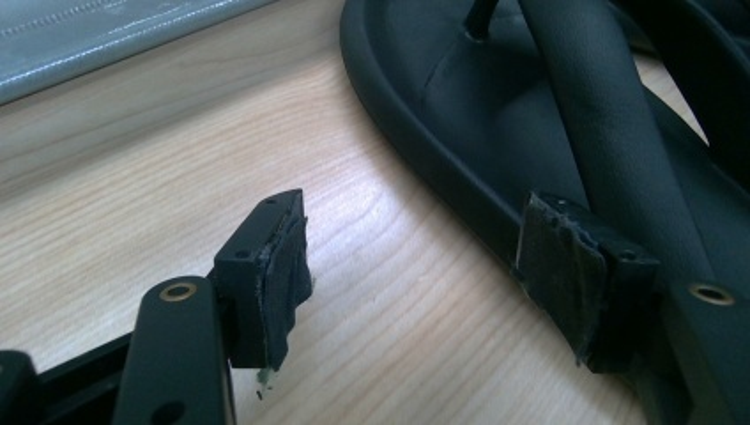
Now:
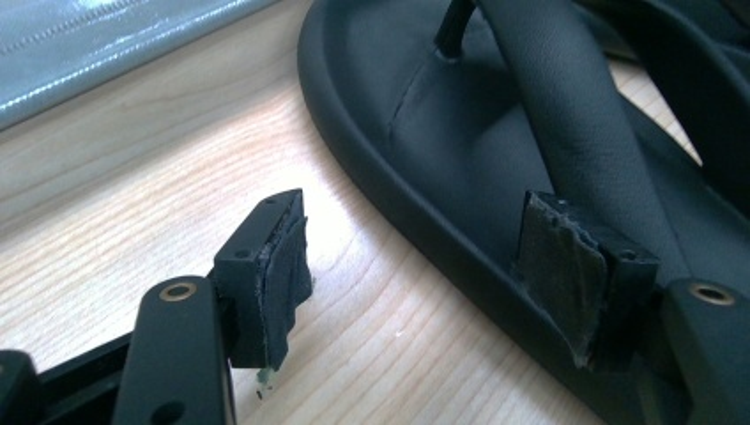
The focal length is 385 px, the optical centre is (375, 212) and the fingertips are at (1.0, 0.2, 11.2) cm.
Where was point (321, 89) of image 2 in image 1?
[361, 56]
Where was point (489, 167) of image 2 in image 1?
[513, 135]
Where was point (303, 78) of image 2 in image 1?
[344, 48]
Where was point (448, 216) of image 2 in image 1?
[473, 170]
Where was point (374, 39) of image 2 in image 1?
[409, 19]
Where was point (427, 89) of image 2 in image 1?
[456, 64]
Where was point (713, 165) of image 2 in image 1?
[724, 150]
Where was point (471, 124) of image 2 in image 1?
[496, 97]
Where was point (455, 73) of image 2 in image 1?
[482, 52]
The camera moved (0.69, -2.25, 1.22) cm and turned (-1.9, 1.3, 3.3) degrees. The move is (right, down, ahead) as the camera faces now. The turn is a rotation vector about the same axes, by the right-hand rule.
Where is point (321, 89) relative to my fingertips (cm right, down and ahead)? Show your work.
In image 1: (361, 56)
Lens distortion: small
Without the rotation = (361, 56) rotated by (1.9, -1.3, -3.3) degrees = (343, 42)
Shift in y = 42 - 89 = -47 px
Pixels from centre = 42 - 212 = -170 px
Depth = (focal length · move down - pixels from centre · move ahead) / shift = (385 · (-2.25) - (-170) · 1.22) / (-47) = (-866.25 - (-207.4)) / (-47) = -658.85 / (-47) = 14.0 cm
Right of the camera = (x - centre x) · depth / focal length = (321 - 375) · 14.0 / 385 = -2.0 cm
Down from the camera = (y - centre y) · depth / focal length = (89 - 212) · 14.0 / 385 = -4.5 cm
Offset = (right, down, depth) - fingertips = (-2.0, -4.5, 14.0) - (1.0, 0.2, 11.2) = (-3.0, -4.7, 2.8) cm
Would closing now pinch that exact spot? no
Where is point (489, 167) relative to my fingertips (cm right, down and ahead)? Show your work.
In image 1: (513, 135)
Lens distortion: small
Without the rotation = (513, 135) rotated by (1.9, -1.3, -3.3) degrees = (499, 115)
Shift in y = 115 - 167 = -52 px
Pixels from centre = 115 - 212 = -97 px
Depth = (focal length · move down - pixels from centre · move ahead) / shift = (385 · (-2.25) - (-97) · 1.22) / (-52) = (-866.25 - (-118.34)) / (-52) = -747.91 / (-52) = 14.4 cm
Right of the camera = (x - centre x) · depth / focal length = (489 - 375) · 14.4 / 385 = 4.3 cm
Down from the camera = (y - centre y) · depth / focal length = (167 - 212) · 14.4 / 385 = -1.7 cm
Offset = (right, down, depth) - fingertips = (4.3, -1.7, 14.4) - (1.0, 0.2, 11.2) = (3.3, -1.9, 3.2) cm
Would closing now pinch that exact spot? no
